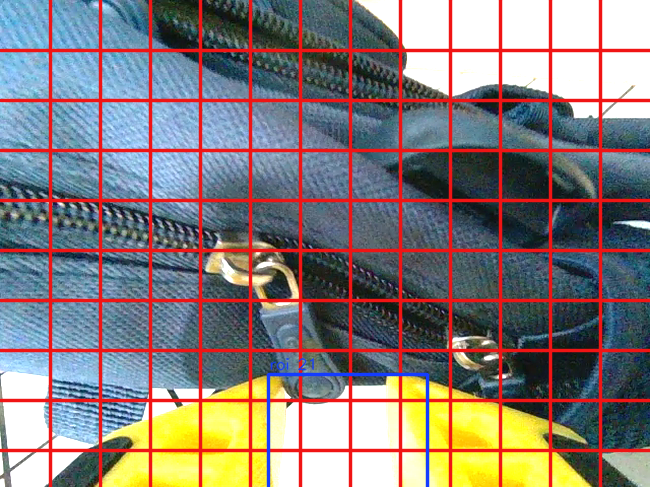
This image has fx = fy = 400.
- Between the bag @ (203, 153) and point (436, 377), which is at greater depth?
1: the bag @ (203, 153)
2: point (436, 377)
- 2: point (436, 377)
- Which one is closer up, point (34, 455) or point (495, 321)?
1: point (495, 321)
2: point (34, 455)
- 1: point (495, 321)
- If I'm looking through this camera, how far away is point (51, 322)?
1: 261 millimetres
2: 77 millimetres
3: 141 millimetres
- 2: 77 millimetres
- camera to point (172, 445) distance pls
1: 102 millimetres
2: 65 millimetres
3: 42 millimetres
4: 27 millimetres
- 2: 65 millimetres
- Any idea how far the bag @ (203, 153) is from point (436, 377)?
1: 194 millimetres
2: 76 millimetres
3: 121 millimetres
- 2: 76 millimetres
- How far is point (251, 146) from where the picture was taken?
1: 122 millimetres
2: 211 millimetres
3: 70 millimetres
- 3: 70 millimetres
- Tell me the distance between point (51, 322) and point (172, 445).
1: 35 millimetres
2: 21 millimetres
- 1: 35 millimetres
